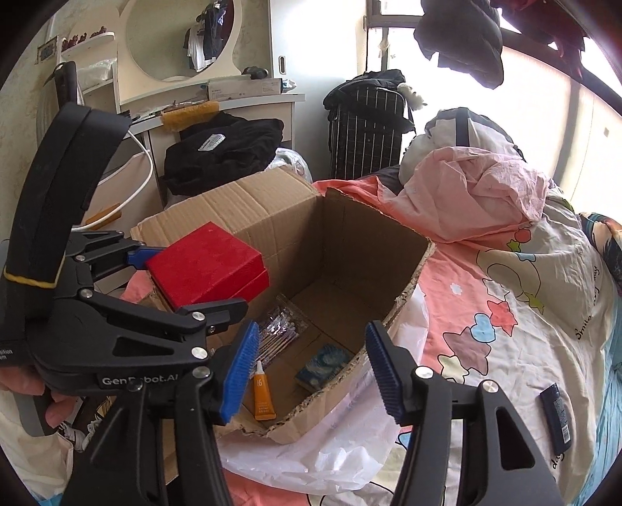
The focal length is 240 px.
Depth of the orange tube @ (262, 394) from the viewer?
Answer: around 24.5 cm
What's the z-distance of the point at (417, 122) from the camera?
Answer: around 83.3 cm
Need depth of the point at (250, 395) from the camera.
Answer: around 25.4 cm
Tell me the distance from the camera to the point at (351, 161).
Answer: around 90.9 cm
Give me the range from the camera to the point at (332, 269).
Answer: around 37.3 cm
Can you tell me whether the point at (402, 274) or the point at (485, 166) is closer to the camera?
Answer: the point at (402, 274)
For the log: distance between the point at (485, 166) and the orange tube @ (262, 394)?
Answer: around 59.5 cm
